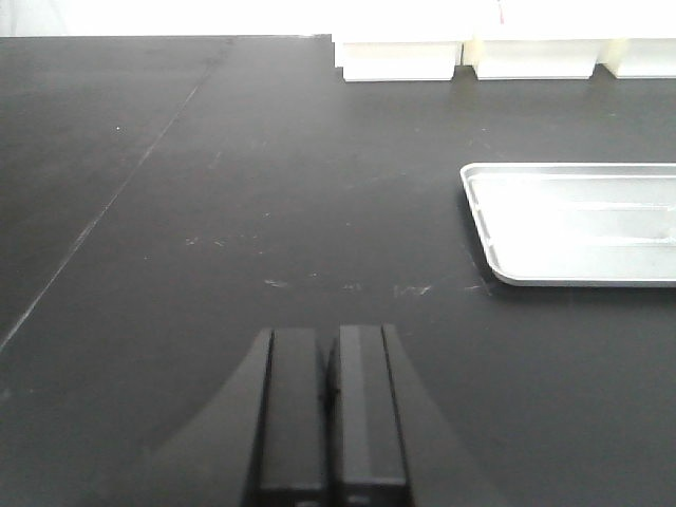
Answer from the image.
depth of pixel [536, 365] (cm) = 27.7
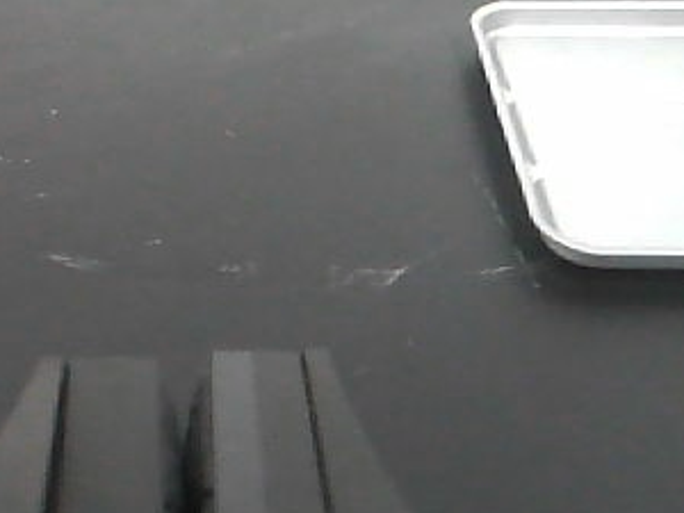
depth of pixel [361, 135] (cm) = 38.5
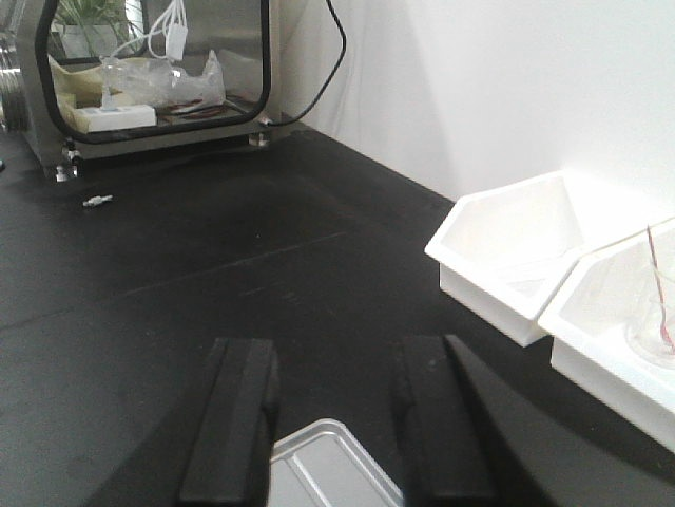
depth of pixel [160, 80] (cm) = 103.8
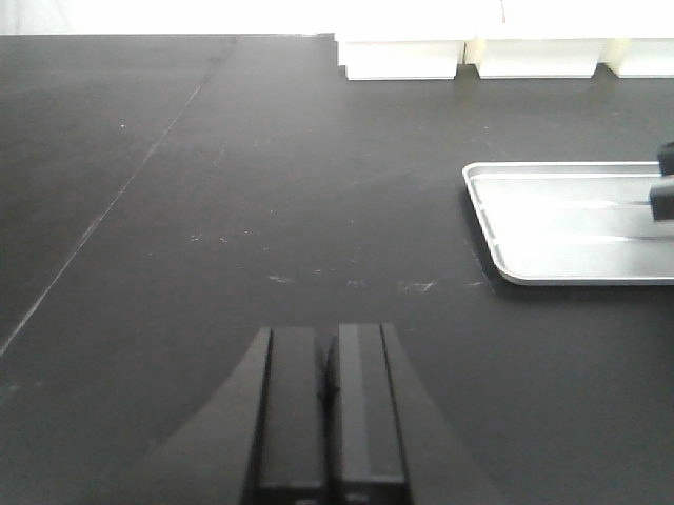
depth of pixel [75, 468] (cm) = 23.8
